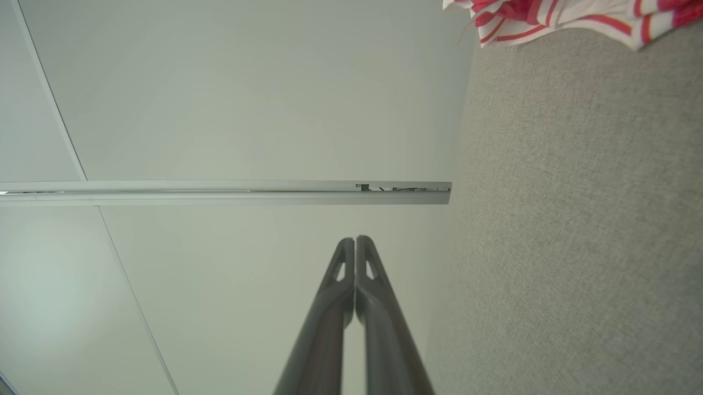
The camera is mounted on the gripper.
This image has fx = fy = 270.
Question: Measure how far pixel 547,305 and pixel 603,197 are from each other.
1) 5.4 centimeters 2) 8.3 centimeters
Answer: 2) 8.3 centimeters

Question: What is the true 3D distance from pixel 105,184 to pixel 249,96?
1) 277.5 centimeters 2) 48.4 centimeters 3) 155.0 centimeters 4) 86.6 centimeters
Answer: 2) 48.4 centimeters

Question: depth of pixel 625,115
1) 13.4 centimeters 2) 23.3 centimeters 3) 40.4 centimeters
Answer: 1) 13.4 centimeters

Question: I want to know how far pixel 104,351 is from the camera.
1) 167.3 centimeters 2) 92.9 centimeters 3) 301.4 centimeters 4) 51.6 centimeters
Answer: 2) 92.9 centimeters

